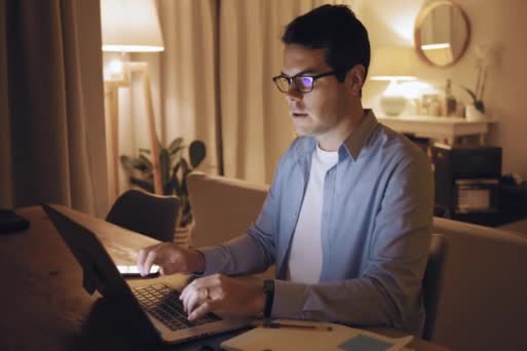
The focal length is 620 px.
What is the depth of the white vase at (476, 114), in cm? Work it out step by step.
Edge pixels: (465, 115), (485, 115)
True span ≈ 15.3 cm
Span in the image = 485 - 465 = 20 px
Distance from the camera = focal length * true span / span in the image = 620 * 15.3 / 20 = 474.3 cm
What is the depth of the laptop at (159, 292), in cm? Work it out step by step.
Edge pixels: (43, 205), (230, 331)
True span ≈ 39.6 cm
Span in the image = sqrt((230 - 43)^2 + (331 - 205)^2) = 225 px
Distance from the camera = focal length * true span / span in the image = 620 * 39.6 / 225 = 109.1 cm
